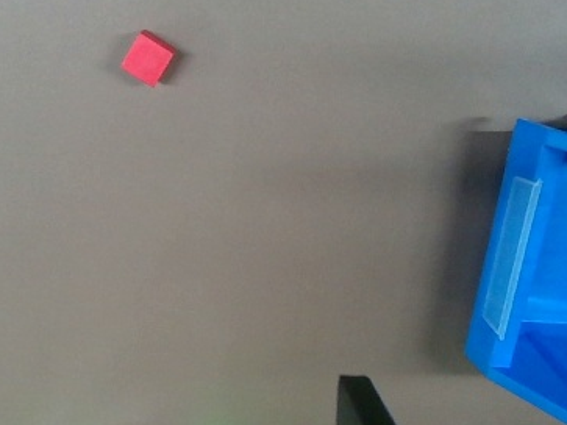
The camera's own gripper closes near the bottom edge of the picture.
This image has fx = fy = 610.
in gripper frame, up/down to the sharp red cube at x=150, y=53?
14.3 centimeters up
Left or right of the gripper: the sharp red cube at x=150, y=53?
left
Determine if the end effector, advanced 90 centimeters along its pointing direction, would still be short of the sharp red cube at x=150, y=53. Return a boolean.
false
